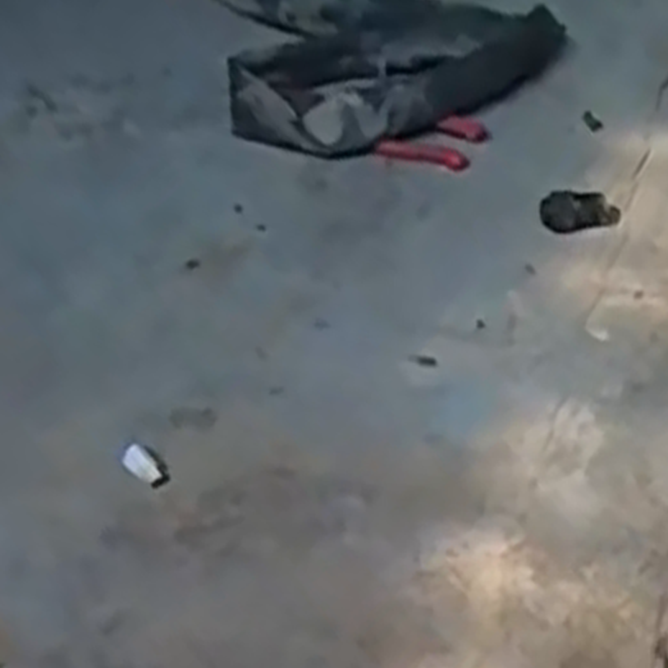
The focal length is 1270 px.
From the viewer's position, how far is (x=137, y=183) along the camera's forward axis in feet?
3.175

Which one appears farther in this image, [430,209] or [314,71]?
[314,71]

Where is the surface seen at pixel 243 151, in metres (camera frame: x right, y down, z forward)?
(-0.066, -0.135, 0.978)

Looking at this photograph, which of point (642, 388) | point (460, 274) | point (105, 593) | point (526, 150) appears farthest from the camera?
point (526, 150)

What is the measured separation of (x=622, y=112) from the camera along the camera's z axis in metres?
0.968

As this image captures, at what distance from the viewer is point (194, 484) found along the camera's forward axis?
74.7 centimetres

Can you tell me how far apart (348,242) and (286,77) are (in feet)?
0.566

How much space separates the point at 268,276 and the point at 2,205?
0.685 feet

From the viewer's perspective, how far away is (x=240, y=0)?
1.107 metres

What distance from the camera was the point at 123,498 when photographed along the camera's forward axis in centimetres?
74.0

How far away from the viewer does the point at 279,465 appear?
0.737 meters

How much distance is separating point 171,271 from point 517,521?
0.320 m

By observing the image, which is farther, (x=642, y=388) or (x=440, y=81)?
(x=440, y=81)

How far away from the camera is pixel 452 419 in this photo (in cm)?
74.9

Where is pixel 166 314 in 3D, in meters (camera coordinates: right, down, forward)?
(-0.109, -0.012, 0.859)

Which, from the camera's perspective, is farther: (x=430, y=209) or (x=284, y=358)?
(x=430, y=209)

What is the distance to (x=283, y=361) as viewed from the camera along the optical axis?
0.807 meters

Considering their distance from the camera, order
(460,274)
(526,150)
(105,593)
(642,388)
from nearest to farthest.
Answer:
(105,593)
(642,388)
(460,274)
(526,150)

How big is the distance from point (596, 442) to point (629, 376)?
61 mm

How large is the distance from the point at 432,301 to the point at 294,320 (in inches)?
3.53

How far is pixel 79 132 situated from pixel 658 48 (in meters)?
0.467

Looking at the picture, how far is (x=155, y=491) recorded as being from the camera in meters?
0.738

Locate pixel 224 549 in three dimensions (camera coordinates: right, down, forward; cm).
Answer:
(-6.0, 11.7, 69.7)
